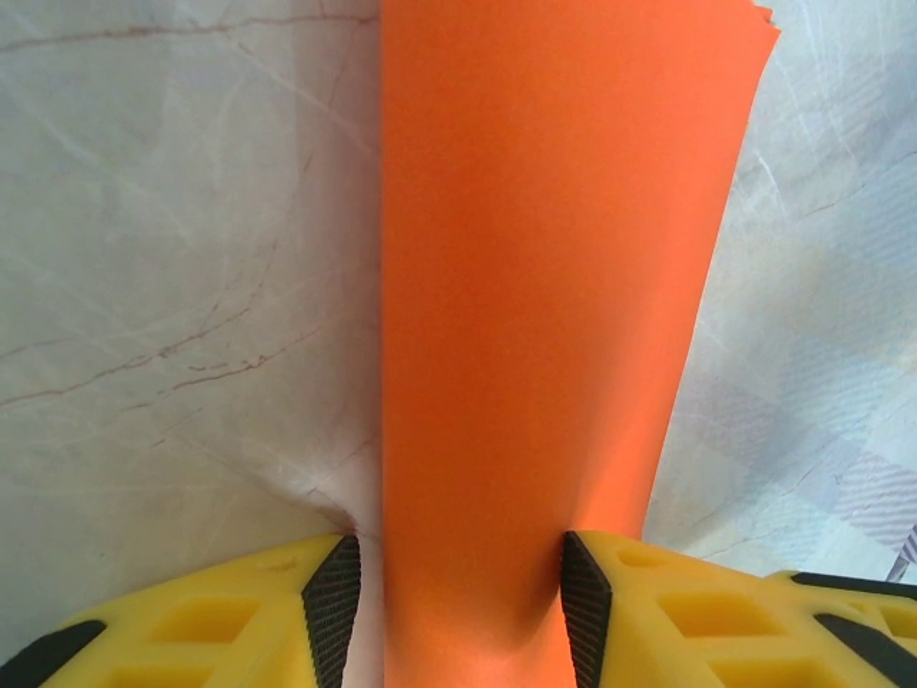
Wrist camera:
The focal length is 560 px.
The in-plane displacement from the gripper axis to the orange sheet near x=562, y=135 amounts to 0.015 meters right and 0.065 meters up.
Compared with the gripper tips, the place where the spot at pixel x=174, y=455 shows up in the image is higher.
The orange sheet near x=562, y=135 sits 0.068 meters from the gripper's fingertips.
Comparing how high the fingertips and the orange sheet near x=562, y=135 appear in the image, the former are lower.
